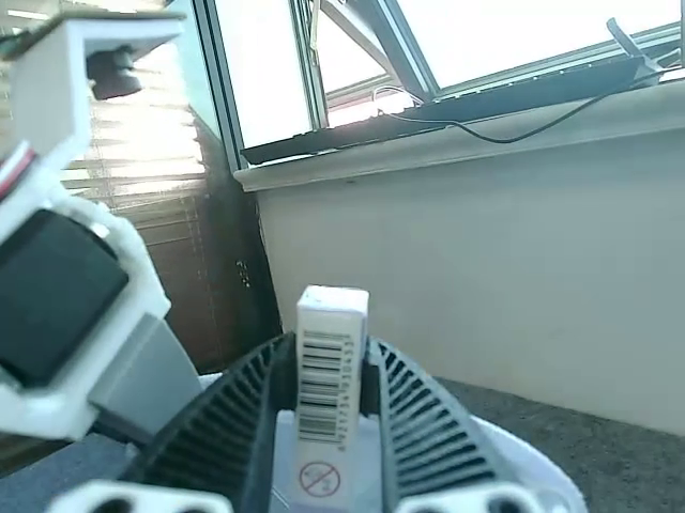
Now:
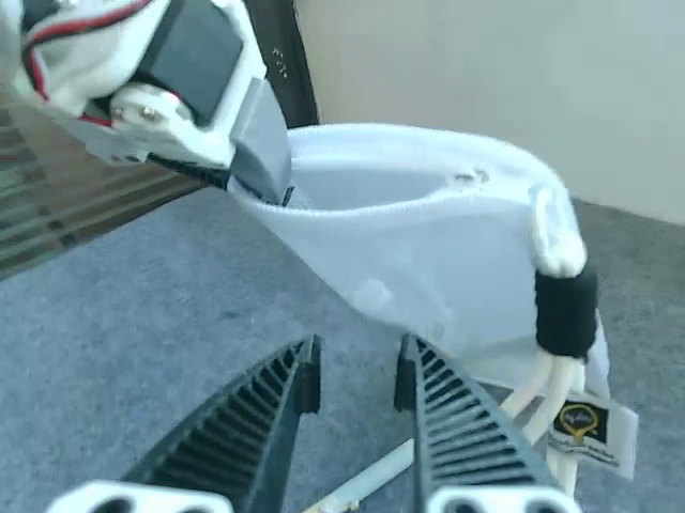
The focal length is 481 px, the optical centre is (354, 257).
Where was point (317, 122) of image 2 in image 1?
[280, 328]
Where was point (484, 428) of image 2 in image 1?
on the gripper
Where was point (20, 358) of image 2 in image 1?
out of view
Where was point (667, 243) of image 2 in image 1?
[654, 454]
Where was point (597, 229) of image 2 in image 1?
[576, 440]
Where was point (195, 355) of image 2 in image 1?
out of view
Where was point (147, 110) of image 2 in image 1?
out of view
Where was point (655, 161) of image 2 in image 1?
[619, 363]
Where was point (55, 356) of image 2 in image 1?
out of view
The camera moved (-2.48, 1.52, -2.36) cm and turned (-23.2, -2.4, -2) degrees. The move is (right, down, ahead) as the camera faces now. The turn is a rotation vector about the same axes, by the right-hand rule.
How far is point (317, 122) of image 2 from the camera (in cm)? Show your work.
Match in image 1: (280, 328)
Lens distortion: small
With the camera's turn undone = (280, 328) rotated by (23.2, 2.4, 2) degrees = (300, 128)
Parallax in x = 300 - 317 = -17 px
Pixels from centre = 300 - 354 = -54 px
Depth = (focal length * move right - pixels from centre * move ahead) / parallax = (481 * (-2.48) - (-54) * (-2.36)) / (-17) = (-1192.88 - 127.44) / (-17) = -1320.32 / (-17) = 77.7 cm
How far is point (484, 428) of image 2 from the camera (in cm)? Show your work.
Match in image 1: it moves with the camera, so can't triangulate
Estimated depth ~ 9.2 cm
